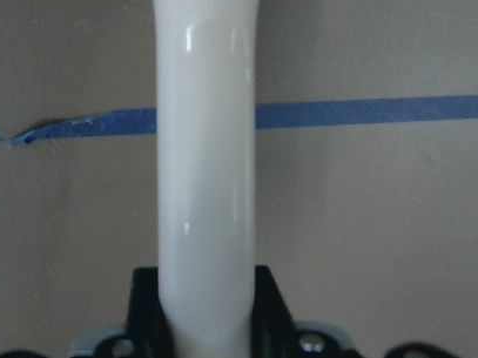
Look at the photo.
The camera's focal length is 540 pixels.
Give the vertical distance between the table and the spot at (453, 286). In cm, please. 0.0
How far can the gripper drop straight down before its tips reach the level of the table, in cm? 5.1
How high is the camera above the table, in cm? 17.5
